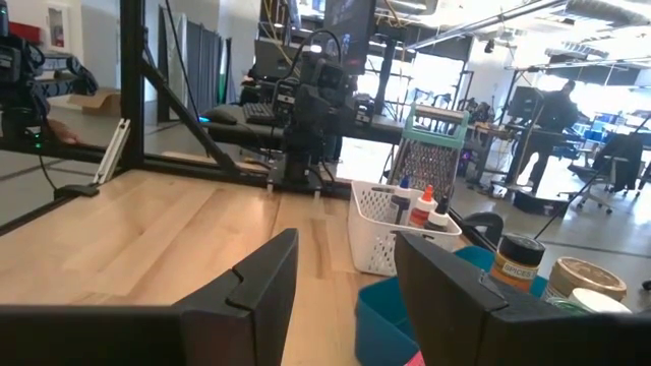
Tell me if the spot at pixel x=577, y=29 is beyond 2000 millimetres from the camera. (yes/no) Yes
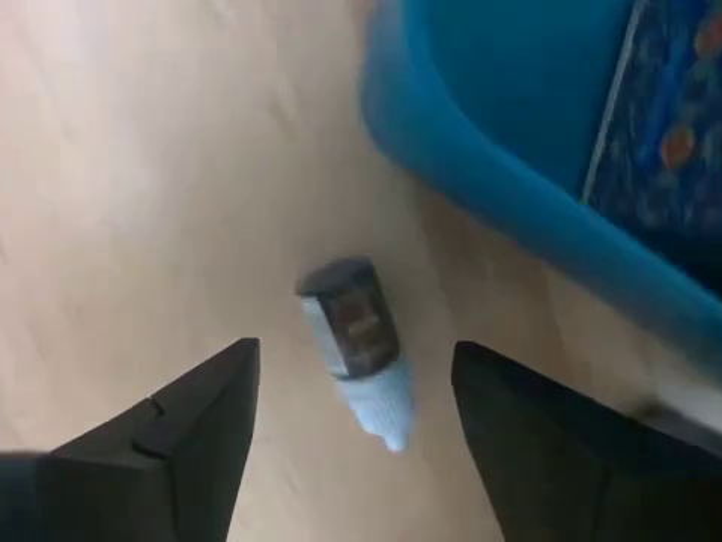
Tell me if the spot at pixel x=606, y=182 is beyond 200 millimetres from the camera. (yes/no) No
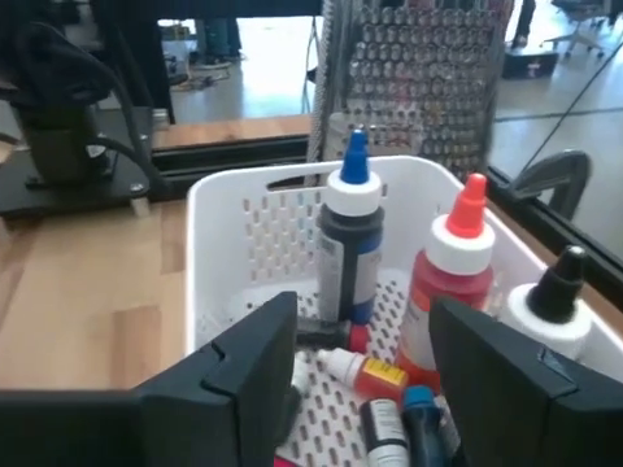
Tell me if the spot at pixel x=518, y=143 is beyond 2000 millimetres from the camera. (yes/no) Yes
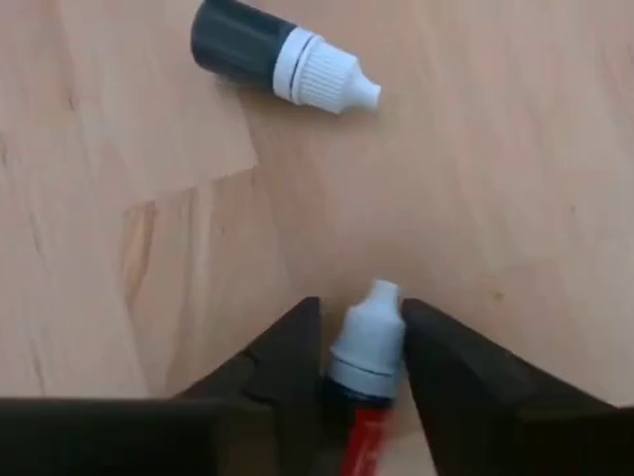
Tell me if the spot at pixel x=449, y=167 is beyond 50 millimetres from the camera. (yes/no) Yes
